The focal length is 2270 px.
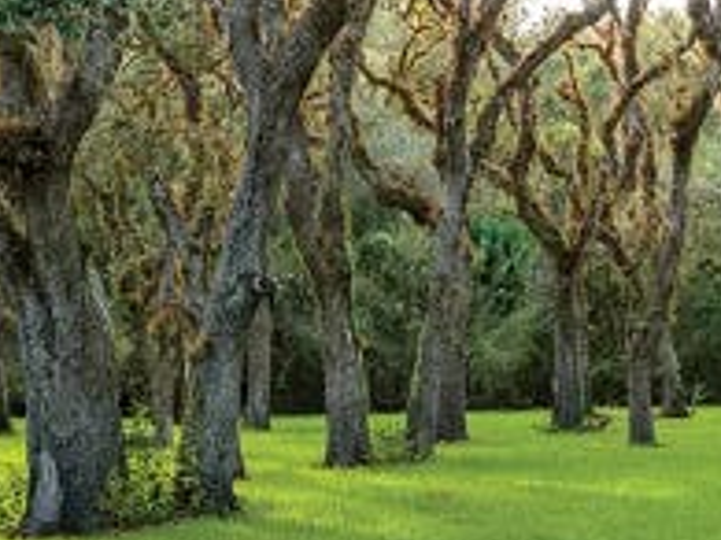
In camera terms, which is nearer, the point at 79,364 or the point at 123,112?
the point at 79,364

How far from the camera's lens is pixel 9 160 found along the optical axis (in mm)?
19235

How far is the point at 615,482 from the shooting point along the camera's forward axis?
89.2 ft

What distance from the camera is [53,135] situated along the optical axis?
19.2m

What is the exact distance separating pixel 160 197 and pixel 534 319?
93.8 ft

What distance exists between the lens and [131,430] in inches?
872

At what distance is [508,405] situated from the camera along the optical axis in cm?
6364

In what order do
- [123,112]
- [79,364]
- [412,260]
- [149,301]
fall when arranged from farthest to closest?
1. [412,260]
2. [149,301]
3. [123,112]
4. [79,364]

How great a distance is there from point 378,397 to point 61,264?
139 feet

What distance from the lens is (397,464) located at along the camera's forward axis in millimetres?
30653

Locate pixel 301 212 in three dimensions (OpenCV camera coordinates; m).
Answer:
(-0.78, -0.75, 29.95)

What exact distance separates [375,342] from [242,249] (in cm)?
3603

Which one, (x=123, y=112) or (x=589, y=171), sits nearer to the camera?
(x=123, y=112)

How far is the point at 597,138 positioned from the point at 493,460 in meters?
12.3

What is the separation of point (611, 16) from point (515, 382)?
2542 centimetres

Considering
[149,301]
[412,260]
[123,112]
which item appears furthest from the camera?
[412,260]

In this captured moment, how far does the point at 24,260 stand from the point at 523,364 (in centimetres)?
4282

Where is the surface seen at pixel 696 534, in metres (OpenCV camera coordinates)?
(2.85, 2.25, 19.90)

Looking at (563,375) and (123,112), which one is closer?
(123,112)

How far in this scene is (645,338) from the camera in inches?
1512

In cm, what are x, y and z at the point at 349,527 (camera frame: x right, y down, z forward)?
(-11, 231, 2066)

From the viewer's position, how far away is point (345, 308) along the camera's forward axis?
2952 centimetres

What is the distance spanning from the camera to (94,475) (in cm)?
1987
